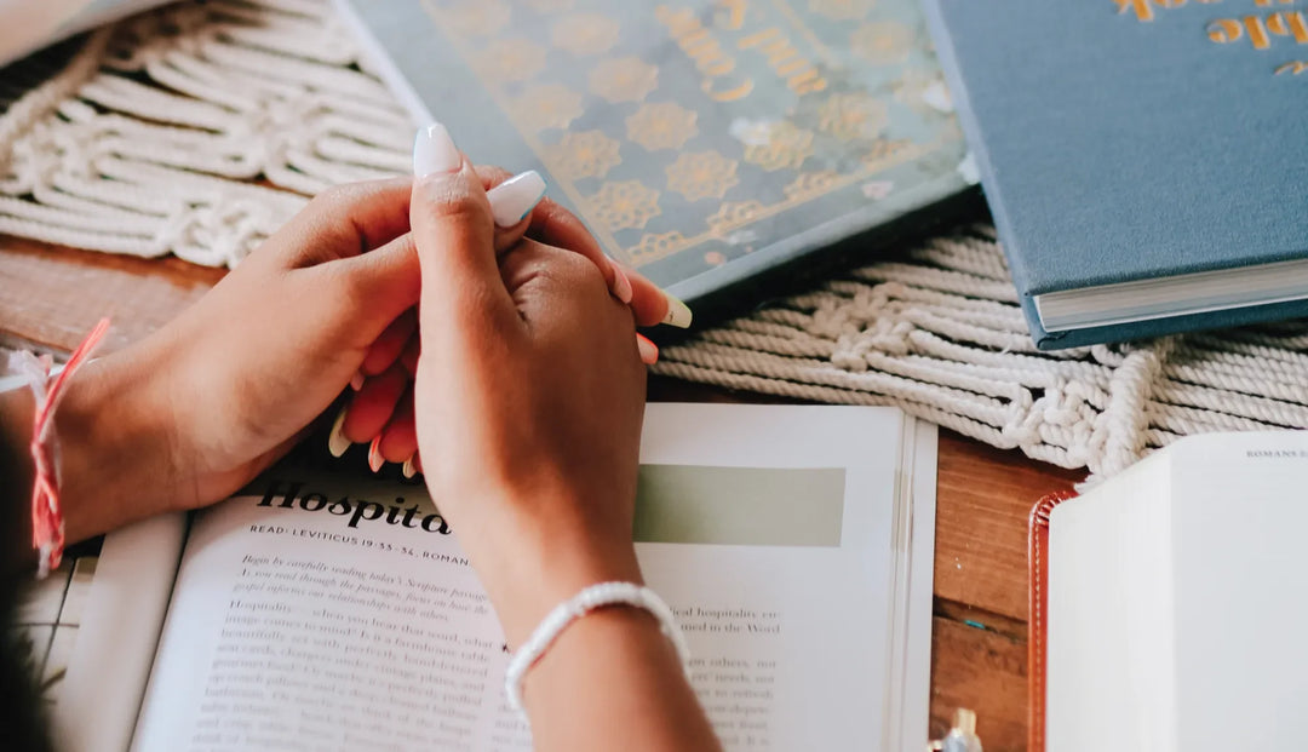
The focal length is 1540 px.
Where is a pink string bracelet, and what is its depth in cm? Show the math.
Pixel: (50, 448)
Edges: (39, 577), (99, 321)
Apparent size = √((99 - 39)² + (577 - 321)²) = 263 px
Physical size ≈ 9.5 cm
Depth = focal length × physical size / apparent size = 1540 × 9.5 / 263 = 55.6 cm
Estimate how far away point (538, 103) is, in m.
0.691
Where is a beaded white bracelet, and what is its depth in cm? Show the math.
Pixel: (583, 609)
Edges: (509, 659), (666, 603)
Apparent size = √((666 - 509)² + (659 - 603)²) = 167 px
Physical size ≈ 5.4 cm
Depth = focal length × physical size / apparent size = 1540 × 5.4 / 167 = 49.8 cm
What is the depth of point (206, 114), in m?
0.727
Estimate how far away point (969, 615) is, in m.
0.572
